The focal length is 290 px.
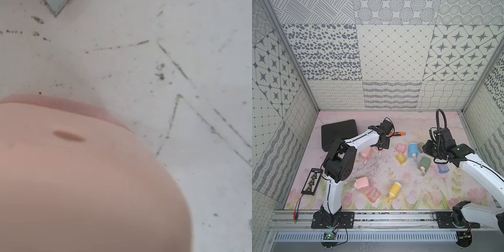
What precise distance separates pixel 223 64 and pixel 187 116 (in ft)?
0.085

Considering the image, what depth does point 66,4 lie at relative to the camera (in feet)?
0.393

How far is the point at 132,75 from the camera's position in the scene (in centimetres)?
13.3

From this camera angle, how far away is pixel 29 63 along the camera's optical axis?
121mm

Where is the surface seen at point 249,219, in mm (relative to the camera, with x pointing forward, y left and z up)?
(159, -50, -37)

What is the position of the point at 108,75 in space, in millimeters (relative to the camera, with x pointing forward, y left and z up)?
(131, 8, 21)

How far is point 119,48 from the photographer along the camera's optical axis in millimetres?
129

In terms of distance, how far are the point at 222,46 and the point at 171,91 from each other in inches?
1.09

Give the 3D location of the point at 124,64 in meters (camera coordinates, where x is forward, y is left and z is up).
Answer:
(0.131, 0.001, 0.025)

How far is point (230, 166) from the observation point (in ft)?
0.499

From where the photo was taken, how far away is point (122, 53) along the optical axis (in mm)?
130

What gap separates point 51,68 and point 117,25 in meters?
0.034

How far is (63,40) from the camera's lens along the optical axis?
12.3 centimetres

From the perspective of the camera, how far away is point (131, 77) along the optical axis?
0.133 meters

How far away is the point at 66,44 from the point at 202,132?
70 millimetres

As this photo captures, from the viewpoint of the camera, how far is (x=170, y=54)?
0.443ft

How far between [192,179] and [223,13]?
0.069 m

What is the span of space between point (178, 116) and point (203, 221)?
4.6cm
